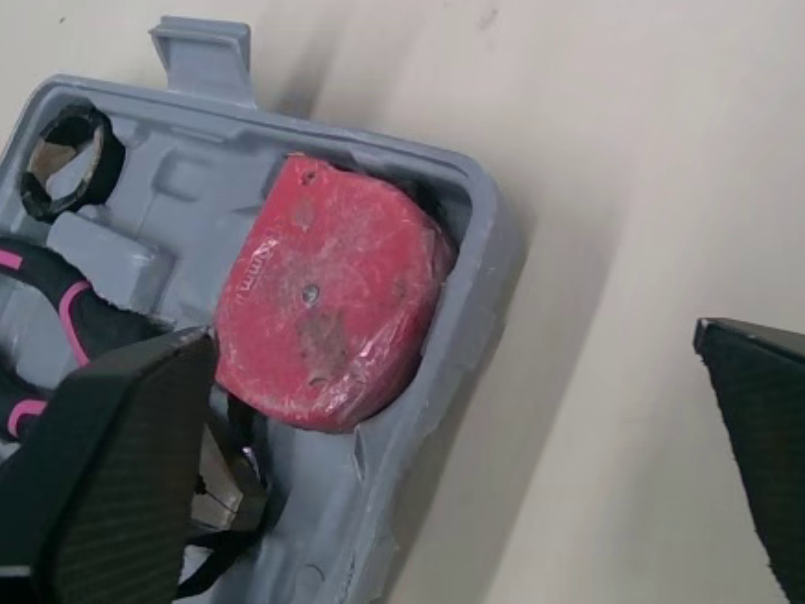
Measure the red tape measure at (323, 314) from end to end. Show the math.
True size ≈ 5.8 cm
Edge pixels: (286, 424), (372, 176)
Size in the image = √((372 - 286)² + (424 - 176)²) = 262 px
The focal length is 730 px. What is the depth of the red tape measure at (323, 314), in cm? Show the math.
Depth = focal length · true size / size in the image = 730 · 5.8 / 262 = 16.2 cm
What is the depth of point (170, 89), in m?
0.233
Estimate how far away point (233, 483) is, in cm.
16.2
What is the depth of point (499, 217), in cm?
14.7
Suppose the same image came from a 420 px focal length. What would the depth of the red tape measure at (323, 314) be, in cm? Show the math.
Depth = focal length · true size / size in the image = 420 · 5.8 / 262 = 9.3 cm
